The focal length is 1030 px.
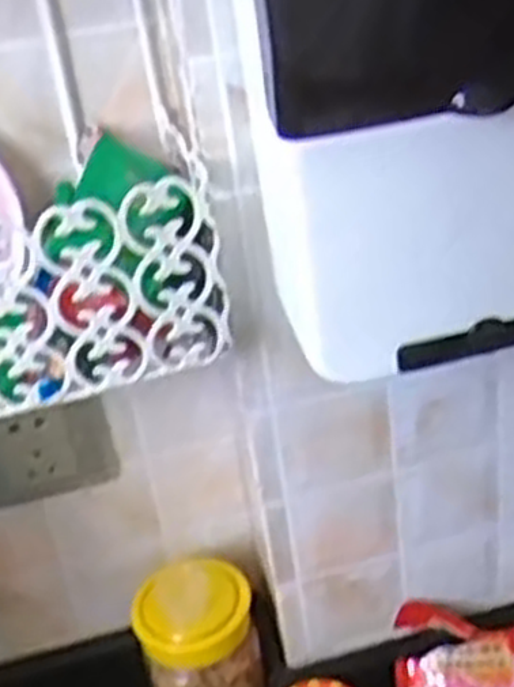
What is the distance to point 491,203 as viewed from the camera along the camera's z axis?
498 mm

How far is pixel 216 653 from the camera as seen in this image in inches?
28.31

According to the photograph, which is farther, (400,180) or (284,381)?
(284,381)

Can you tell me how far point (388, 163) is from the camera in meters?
0.473

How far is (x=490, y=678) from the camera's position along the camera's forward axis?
2.522ft

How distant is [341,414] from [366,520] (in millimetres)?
100

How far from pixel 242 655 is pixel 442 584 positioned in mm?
155

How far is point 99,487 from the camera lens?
739mm

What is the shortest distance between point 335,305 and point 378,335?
0.030m

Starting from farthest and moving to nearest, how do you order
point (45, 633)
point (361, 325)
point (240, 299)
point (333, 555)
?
point (45, 633) → point (333, 555) → point (240, 299) → point (361, 325)

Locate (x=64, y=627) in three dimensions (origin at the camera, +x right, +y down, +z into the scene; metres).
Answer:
(-0.143, 0.212, 0.795)

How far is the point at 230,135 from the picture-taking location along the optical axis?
0.537 m

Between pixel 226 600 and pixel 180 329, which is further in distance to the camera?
pixel 226 600

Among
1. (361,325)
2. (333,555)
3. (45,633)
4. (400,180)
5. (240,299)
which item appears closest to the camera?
(400,180)

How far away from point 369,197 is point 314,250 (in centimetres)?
4.0

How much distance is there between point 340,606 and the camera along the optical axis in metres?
0.739

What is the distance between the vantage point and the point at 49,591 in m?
0.777

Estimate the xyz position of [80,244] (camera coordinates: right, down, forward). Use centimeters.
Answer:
(-8.7, -4.9, 51.7)

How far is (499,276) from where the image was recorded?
1.724 feet

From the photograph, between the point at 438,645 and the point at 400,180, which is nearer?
the point at 400,180

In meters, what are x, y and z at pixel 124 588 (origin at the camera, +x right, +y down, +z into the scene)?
(-0.099, 0.183, 0.790)

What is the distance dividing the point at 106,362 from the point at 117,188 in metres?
0.093

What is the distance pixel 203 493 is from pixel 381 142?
1.233ft
